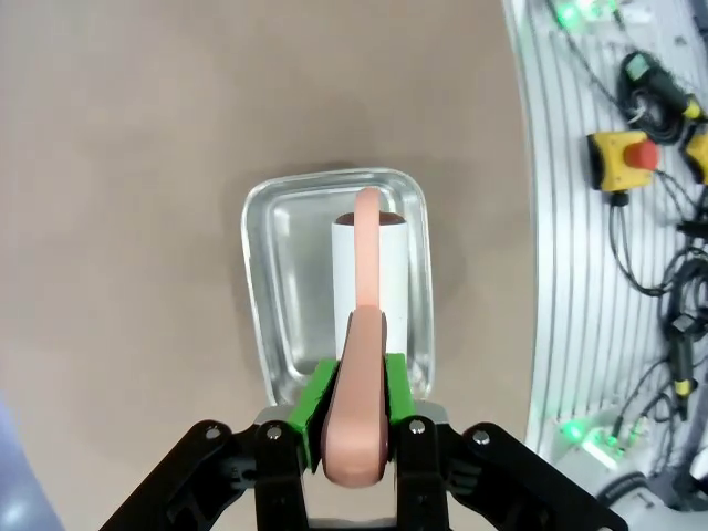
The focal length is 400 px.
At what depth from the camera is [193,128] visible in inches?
11.82

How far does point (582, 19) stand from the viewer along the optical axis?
0.433 metres

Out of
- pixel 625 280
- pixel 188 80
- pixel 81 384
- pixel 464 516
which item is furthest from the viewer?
pixel 625 280

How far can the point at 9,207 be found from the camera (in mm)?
290

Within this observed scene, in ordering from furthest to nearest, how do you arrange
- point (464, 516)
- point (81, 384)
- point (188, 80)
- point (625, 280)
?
1. point (625, 280)
2. point (464, 516)
3. point (81, 384)
4. point (188, 80)

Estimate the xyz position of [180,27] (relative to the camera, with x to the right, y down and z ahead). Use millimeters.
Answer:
(-149, -213, 282)

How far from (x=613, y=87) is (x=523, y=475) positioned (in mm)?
611

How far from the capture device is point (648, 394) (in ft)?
1.864

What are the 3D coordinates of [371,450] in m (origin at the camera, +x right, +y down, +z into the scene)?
(0.005, 0.050, 0.104)

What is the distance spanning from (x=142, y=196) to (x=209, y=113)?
0.090 m

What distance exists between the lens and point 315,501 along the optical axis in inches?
14.69

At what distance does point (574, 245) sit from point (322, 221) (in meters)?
0.382

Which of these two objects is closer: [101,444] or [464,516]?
[101,444]

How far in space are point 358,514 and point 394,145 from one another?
0.374 meters

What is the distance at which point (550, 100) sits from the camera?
0.467 metres

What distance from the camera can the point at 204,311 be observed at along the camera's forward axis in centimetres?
32.7

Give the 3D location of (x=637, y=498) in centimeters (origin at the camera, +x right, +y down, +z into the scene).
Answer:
(40.8, 32.4, 40.3)

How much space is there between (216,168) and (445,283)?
0.709 ft

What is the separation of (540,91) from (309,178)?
0.392 meters

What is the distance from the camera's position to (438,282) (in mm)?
341

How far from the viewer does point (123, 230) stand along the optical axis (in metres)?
0.308

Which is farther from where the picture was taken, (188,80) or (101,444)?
(101,444)

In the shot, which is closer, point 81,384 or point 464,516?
point 81,384
